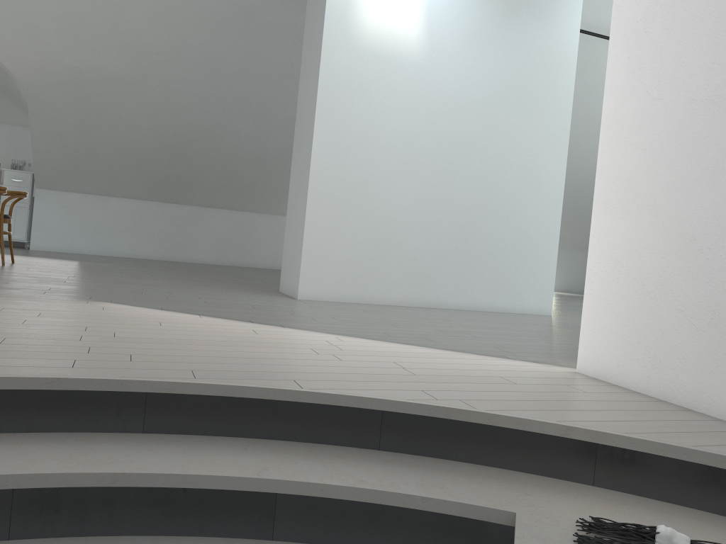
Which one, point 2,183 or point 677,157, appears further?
point 2,183

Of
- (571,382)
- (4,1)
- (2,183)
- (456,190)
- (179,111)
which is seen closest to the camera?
(571,382)

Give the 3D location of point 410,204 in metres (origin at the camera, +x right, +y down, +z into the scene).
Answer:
(0.44, -0.45, 5.77)

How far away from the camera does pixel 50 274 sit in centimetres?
554

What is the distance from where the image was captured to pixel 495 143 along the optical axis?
6061mm

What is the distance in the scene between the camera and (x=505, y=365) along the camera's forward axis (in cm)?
304

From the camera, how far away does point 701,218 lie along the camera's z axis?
2.45 meters

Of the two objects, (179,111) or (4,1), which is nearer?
(4,1)

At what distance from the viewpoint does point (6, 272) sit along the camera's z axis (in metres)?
5.34

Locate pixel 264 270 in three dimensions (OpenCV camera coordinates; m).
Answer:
(-1.56, 0.27, 9.93)

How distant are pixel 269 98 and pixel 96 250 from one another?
3646 millimetres

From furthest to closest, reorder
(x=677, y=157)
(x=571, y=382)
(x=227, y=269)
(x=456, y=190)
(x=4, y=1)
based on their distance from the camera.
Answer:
(x=227, y=269), (x=4, y=1), (x=456, y=190), (x=571, y=382), (x=677, y=157)

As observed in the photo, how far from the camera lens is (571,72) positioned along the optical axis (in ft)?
20.8

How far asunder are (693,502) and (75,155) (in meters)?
8.82

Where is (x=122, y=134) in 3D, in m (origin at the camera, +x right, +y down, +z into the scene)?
(-3.29, -1.62, 8.59)

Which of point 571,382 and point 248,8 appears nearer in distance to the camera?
point 571,382

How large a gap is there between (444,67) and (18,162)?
4425 centimetres

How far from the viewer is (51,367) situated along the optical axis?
2086mm

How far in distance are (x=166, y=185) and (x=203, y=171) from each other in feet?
2.13

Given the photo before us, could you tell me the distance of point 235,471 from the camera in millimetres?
1792

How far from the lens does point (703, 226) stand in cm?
244

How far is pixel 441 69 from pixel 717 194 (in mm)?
3792

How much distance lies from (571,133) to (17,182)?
842 cm
